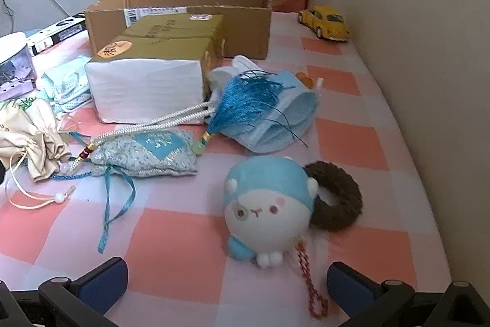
Which way, left or right, should you tell someone standing behind the camera and facing the same way to turn so the brown scrunchie is straight ahead? Right
Which would a lidar pulse from the camera bounce back from later: the brown scrunchie or the yellow toy car? The yellow toy car
If both were identical tools, which would look larger to this wrist camera, the yellow toy car or the brown scrunchie? The brown scrunchie
Seen through the back of a slide of this image, which side holds the brown scrunchie, left or right? Left
Suppose a half-photo thumbnail must include the yellow toy car. Which half, right or left, should it show? Right
